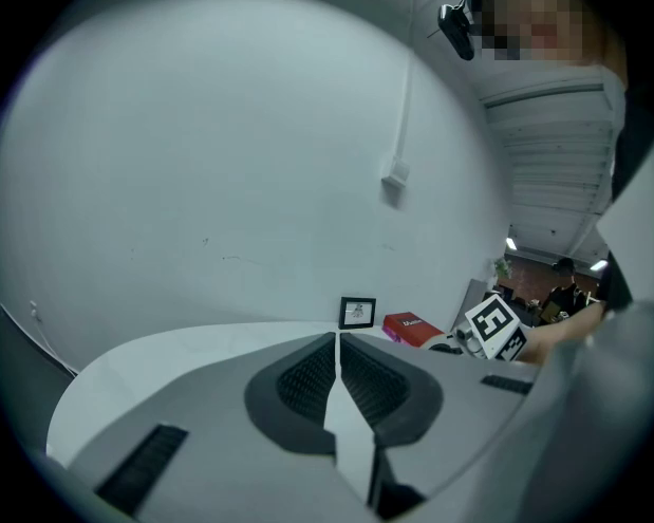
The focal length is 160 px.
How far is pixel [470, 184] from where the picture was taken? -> roughly 72.2 centimeters
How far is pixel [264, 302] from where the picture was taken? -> roughly 46.6 centimeters
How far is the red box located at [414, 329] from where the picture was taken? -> roughly 50.0 centimeters
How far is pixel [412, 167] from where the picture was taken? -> roughly 53.9 centimeters
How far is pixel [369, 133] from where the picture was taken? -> roughly 44.7 centimeters
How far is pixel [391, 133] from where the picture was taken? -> roughly 47.3 centimeters
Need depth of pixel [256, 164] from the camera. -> roughly 36.8 centimeters
